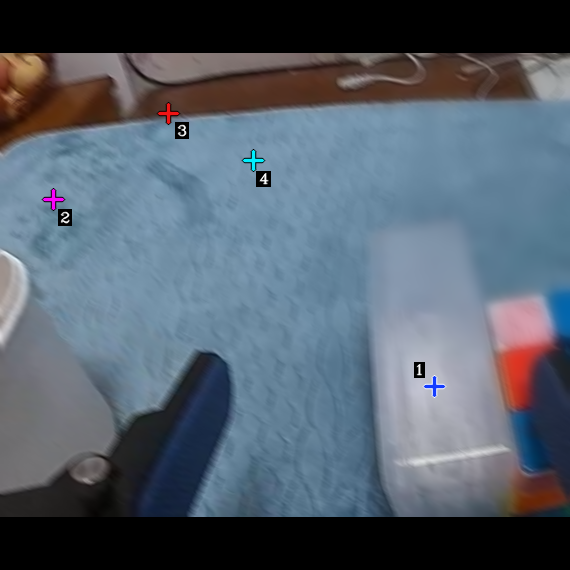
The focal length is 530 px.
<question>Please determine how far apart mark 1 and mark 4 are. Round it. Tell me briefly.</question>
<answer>~22 cm</answer>
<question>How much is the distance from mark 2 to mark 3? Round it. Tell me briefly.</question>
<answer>Around 83 cm.</answer>
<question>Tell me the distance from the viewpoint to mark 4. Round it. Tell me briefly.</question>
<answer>It's roughly 32 cm from the lens.</answer>
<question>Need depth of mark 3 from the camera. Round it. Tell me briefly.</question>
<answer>About 111 cm from the camera.</answer>
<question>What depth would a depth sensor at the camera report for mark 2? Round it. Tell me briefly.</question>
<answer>I'd estimate 35 cm.</answer>
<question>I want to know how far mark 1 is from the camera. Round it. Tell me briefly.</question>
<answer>Somewhere near 13 cm.</answer>
